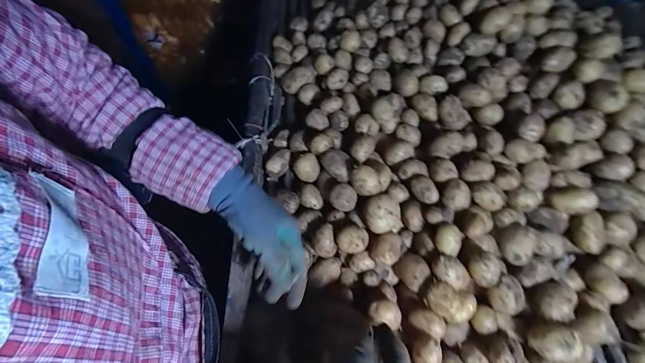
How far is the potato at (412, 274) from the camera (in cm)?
44.5
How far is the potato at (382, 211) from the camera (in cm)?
48.1
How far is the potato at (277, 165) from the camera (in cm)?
58.5
